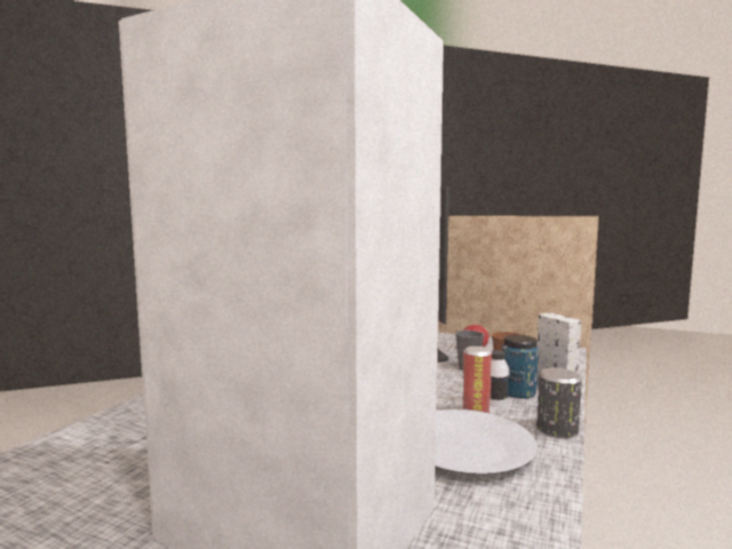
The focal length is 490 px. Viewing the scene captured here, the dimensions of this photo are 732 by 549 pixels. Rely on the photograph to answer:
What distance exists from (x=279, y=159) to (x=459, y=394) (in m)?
0.791

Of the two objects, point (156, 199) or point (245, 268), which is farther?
point (156, 199)

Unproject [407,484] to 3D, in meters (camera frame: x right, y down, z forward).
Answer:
(0.050, 0.252, 0.587)

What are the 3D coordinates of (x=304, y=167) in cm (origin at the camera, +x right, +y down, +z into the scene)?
(-5.6, -9.7, 44.5)

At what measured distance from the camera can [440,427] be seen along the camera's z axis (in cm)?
90.9

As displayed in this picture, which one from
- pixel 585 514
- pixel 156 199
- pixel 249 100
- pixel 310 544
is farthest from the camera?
pixel 585 514

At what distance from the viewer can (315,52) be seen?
0.426m

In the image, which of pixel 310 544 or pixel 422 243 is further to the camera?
pixel 422 243

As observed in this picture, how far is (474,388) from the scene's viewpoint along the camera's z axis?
3.125 ft

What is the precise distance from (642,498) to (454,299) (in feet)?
4.202

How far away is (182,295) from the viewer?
21.16 inches

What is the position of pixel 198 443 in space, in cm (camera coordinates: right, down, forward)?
(-19.0, 19.1, 55.4)

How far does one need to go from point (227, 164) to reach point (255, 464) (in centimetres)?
31.4

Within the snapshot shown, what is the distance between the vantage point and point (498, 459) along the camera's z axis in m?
0.800

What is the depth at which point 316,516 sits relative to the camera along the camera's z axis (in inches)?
19.23

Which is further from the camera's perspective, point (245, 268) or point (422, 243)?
point (422, 243)

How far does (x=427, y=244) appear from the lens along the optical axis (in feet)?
1.957

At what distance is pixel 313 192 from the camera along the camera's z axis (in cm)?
44.4

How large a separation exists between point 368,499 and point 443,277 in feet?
2.295

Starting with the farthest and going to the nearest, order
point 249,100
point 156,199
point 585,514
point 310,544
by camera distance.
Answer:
point 585,514, point 156,199, point 310,544, point 249,100

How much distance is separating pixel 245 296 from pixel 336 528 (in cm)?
24.6

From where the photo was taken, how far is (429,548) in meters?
0.597

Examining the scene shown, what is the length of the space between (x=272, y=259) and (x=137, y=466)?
0.530 m
